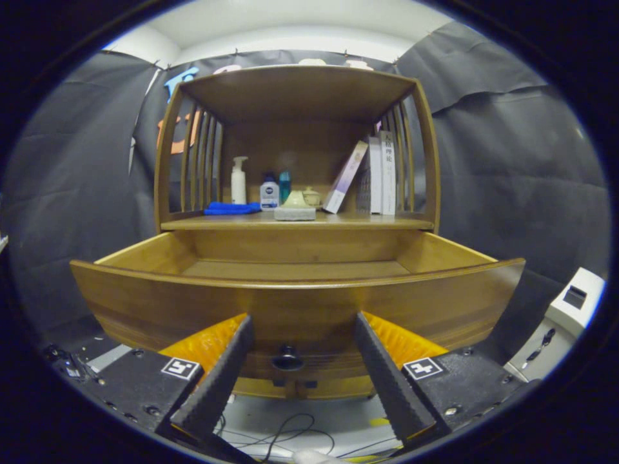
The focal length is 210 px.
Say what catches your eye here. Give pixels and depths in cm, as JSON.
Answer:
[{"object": "wooden drawer", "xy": [298, 303], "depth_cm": 13.4}, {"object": "small jar", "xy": [311, 196], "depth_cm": 60.5}, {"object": "countertop", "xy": [298, 222], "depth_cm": 34.4}, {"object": "white pump bottle", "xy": [238, 182], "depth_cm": 58.7}, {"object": "blue cloth", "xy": [231, 207], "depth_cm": 53.6}]

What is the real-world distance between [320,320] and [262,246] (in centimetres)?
31.7

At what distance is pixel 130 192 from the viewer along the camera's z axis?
85.4cm

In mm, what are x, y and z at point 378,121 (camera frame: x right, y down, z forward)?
(240, -437, 587)

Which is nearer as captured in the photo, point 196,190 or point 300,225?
point 300,225

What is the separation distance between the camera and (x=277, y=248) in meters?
0.436

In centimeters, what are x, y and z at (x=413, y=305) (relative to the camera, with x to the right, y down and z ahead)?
(8.3, 6.6, 14.0)

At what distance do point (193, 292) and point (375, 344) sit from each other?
0.128 meters

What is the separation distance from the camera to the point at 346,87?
15.14 inches

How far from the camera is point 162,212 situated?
335mm

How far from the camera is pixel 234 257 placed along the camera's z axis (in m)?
0.439

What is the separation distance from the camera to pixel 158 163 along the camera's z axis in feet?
1.015

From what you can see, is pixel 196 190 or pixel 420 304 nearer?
pixel 420 304

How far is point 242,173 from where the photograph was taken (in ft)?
1.931

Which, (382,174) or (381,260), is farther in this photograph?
(382,174)

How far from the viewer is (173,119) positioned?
0.309 m

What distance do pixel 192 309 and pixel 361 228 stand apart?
0.285m

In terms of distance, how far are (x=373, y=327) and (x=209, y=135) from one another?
2.290 ft
